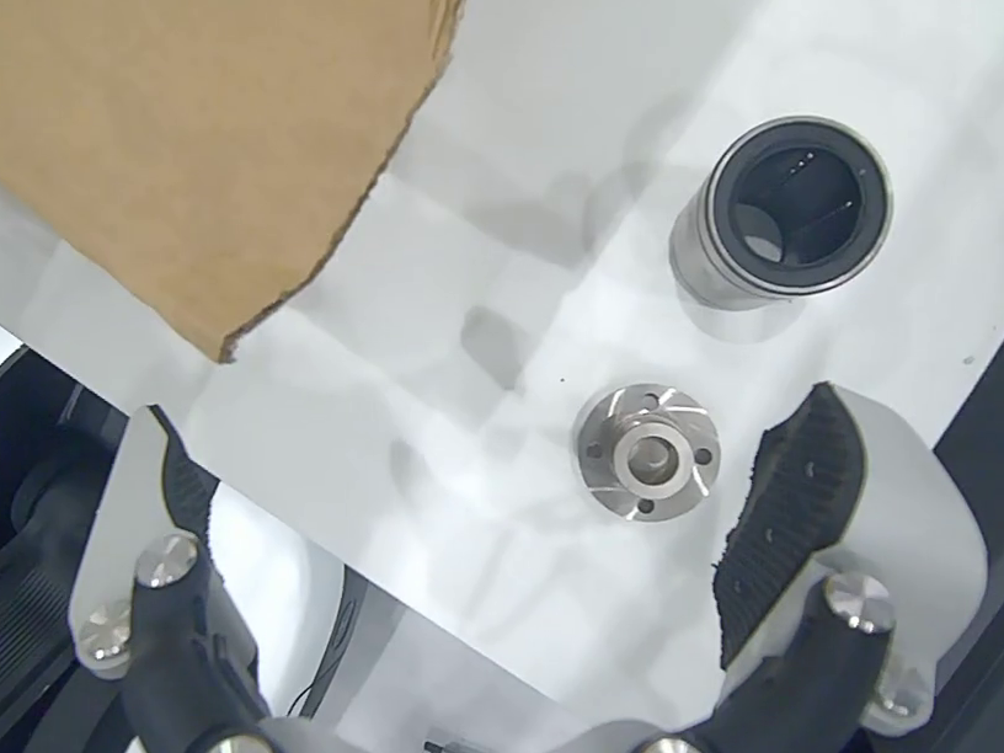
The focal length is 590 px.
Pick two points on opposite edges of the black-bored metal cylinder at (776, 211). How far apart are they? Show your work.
Actual size: about 5.2 cm
Edge pixels: (759, 126), (795, 299)
Size in pixels = sqrt((795 - 759)^2 + (299 - 126)^2) = 177 px
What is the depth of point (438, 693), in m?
0.839
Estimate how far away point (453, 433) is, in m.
0.259
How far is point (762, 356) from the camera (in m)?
0.233
